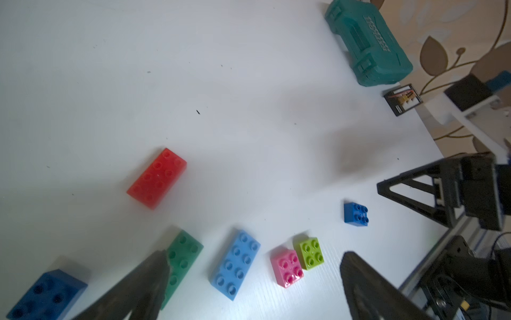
Reaching the light-blue brick at (235, 266) means the fingers travel 2 centimetres to the left, 11 centimetres down and 7 centimetres forward.
Looking down the gripper's axis, the fingertips are behind the green brick at (182, 257) by 6 centimetres.
Relative to my fingers, the green brick at (182, 257) is on my left.
